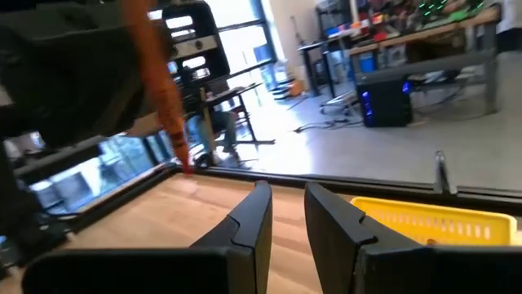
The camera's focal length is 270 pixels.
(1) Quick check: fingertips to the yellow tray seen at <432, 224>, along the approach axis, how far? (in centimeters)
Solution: 14.2 centimeters.
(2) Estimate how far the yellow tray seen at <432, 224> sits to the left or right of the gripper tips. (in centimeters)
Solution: 16.9 centimeters to the right.
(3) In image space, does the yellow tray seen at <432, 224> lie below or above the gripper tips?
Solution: Below.
